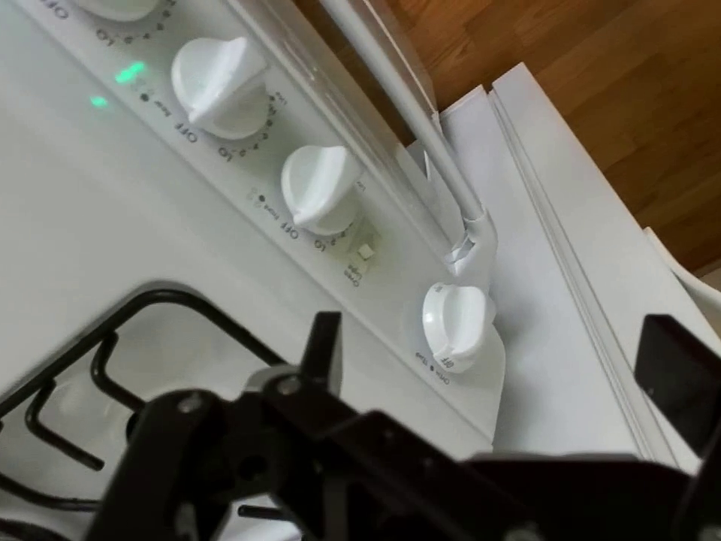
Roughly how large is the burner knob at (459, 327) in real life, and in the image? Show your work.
Physical size ≈ 5.5 cm
Edge pixels: (455, 286), (464, 370)
Size in the image = sqrt((464 - 455)^2 + (370 - 286)^2) = 84 px
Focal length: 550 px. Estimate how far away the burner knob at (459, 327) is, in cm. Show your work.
Depth = focal length * physical size / size in the image = 550 * 5.5 / 84 = 36.0 cm
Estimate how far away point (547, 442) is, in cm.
46.7
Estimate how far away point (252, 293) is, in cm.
27.6
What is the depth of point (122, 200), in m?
0.243
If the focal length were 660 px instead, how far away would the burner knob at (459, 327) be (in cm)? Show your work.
Depth = focal length * physical size / size in the image = 660 * 5.5 / 84 = 43.2 cm
